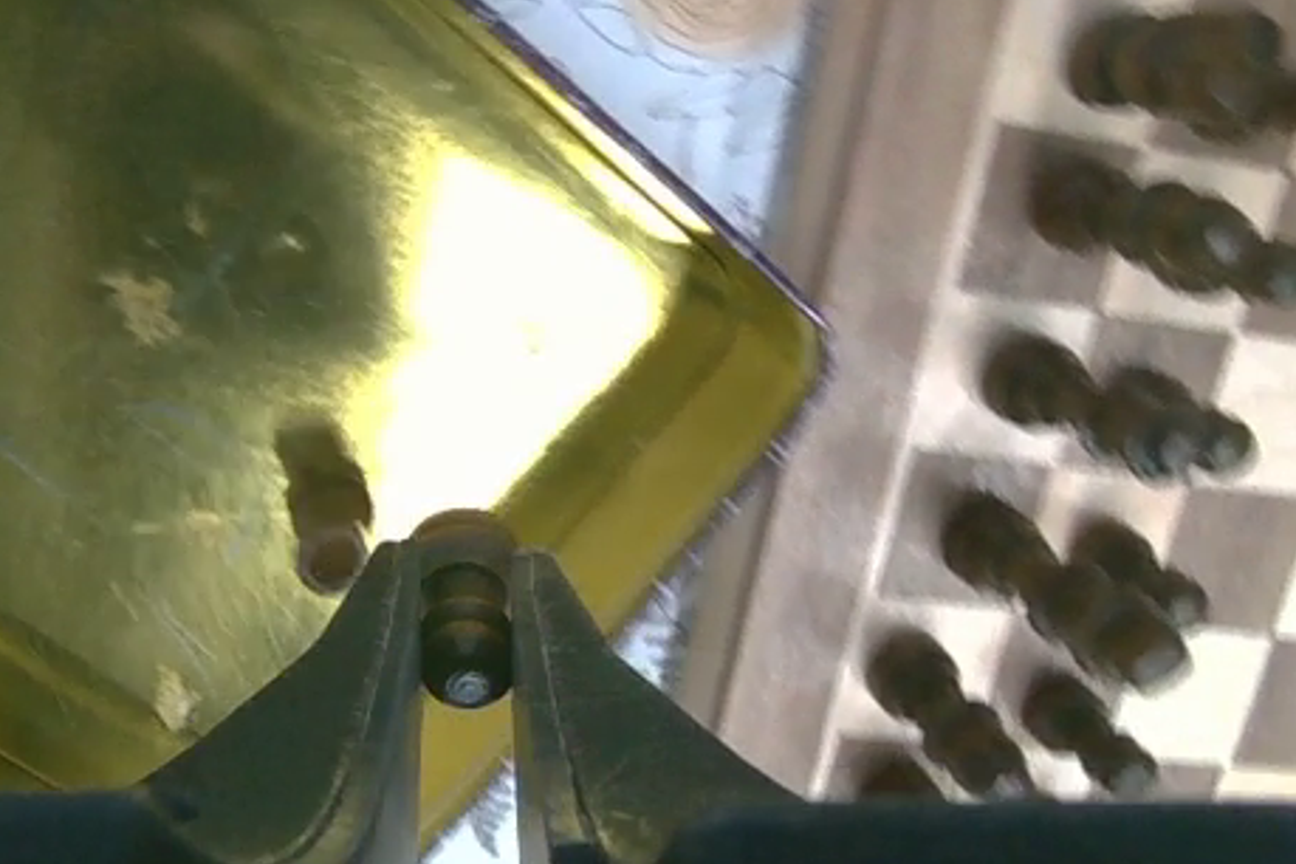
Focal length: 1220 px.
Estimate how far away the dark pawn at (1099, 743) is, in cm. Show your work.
Physical size ≈ 2.9 cm
Opposite edges: (1031, 689), (1153, 786)
Apparent size = √((1153 - 1031)² + (786 - 689)²) = 156 px
Distance from the camera = focal length · physical size / apparent size = 1220 · 2.9 / 156 = 22.7 cm
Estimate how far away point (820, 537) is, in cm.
23.2
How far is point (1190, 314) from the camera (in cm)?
22.8
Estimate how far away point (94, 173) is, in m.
0.217
